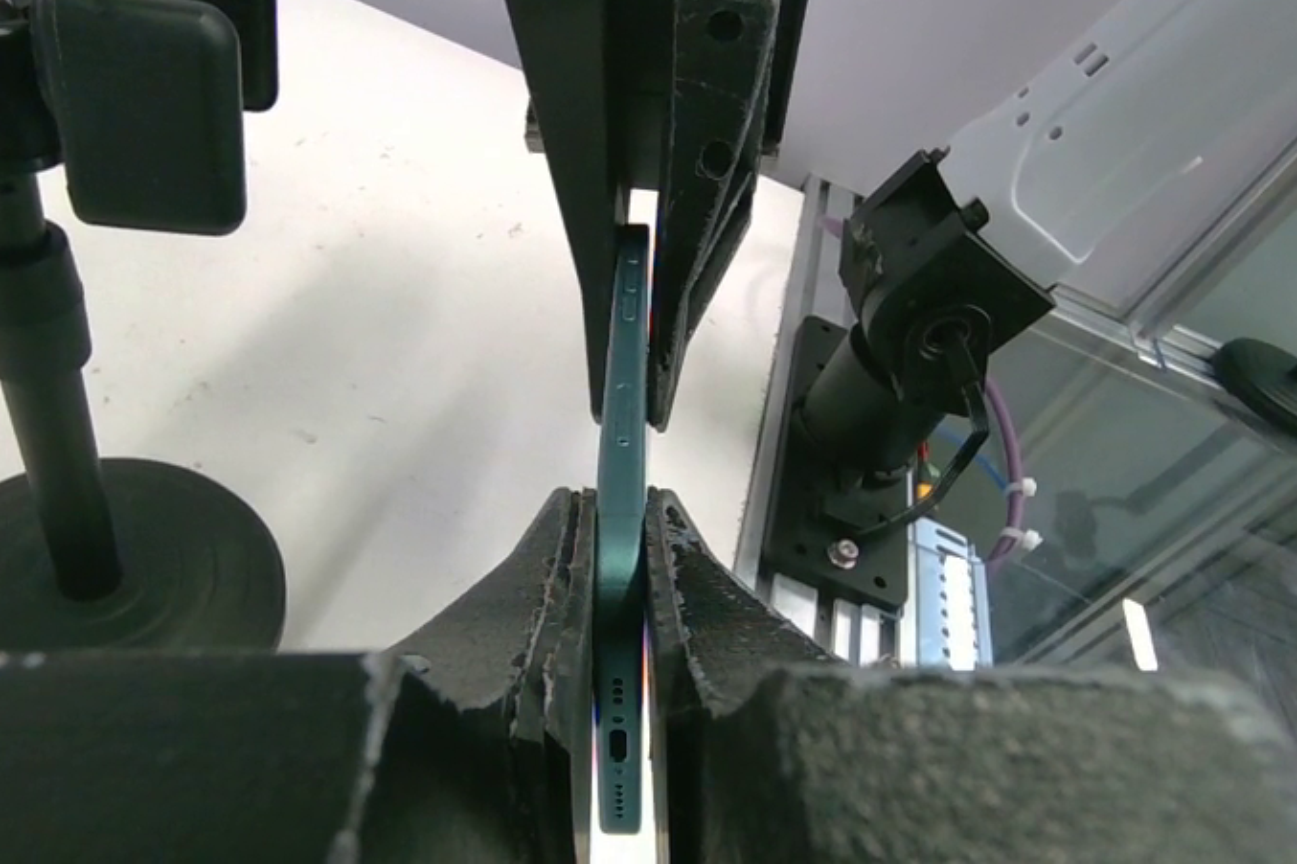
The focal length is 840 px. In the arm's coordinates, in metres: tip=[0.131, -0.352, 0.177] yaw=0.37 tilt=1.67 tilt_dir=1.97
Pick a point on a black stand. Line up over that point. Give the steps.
Black stand: pixel (100, 556)
Going straight down, the gripper lands at: (624, 514)
Error right in the image ≈ -0.120 m
Error up in the image ≈ 0.050 m (measured parallel to the ground, though from here the point appears below the landing spot)
Image right, in the arm's axes = (cos(yaw), sin(yaw)) = (cos(0.37), sin(0.37)) = (0.932, 0.362)
Image up, in the arm's axes = (-sin(yaw), cos(yaw)) = (-0.362, 0.932)
Move = error right × image right + error up × image up = -0.120 × (0.932, 0.362) + 0.050 × (-0.362, 0.932) = (-0.130, 0.003) m
Goal = tip + move = (0.131, -0.352) + (-0.130, 0.003) = (0.001, -0.349) m
Distance to move = √((-0.130)² + 0.003²) = 0.130 m
Lined up already (within 0.02 m)? 0.130 ≥ 0.02, so no
